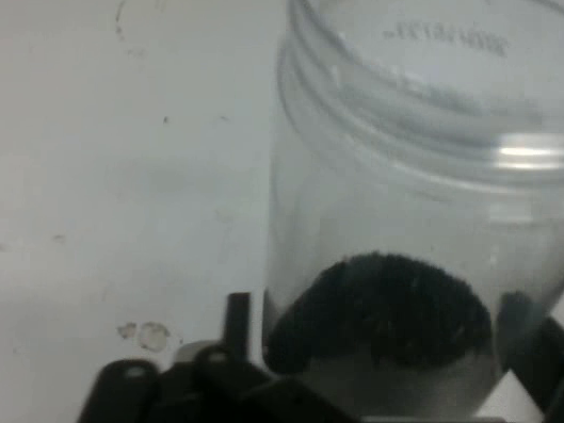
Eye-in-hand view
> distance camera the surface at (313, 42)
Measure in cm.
36.1 centimetres
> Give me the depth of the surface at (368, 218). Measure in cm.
29.9 centimetres
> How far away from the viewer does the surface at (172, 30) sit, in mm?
386 millimetres
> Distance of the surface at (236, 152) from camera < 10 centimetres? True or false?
false
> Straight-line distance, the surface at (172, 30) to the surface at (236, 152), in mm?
109 millimetres
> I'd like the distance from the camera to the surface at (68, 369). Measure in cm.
24.7 centimetres
